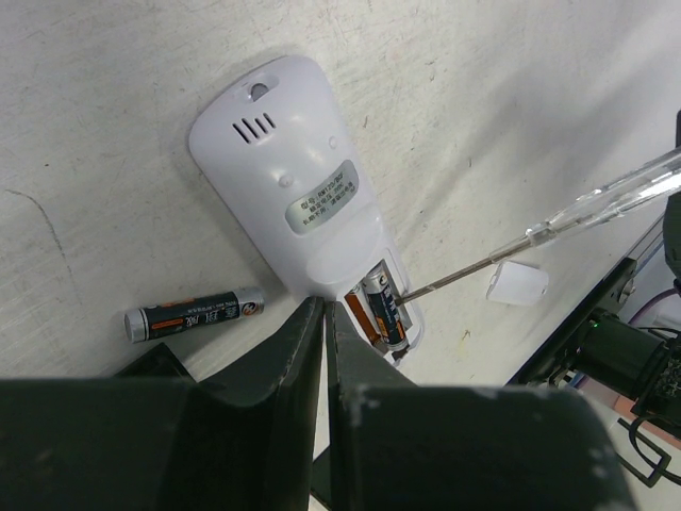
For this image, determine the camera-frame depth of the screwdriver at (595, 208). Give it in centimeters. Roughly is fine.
Approximately 13 centimeters.
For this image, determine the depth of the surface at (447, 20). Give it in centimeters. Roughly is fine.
I'd estimate 16 centimeters.
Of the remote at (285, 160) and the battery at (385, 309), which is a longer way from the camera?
The battery sits farther back.
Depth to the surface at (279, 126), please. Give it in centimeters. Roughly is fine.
The surface at (279, 126) sits about 11 centimeters away.
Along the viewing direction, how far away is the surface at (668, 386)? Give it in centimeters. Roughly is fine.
The depth is 34 centimeters.
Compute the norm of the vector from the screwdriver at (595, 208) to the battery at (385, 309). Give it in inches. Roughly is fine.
It's about 3 inches.
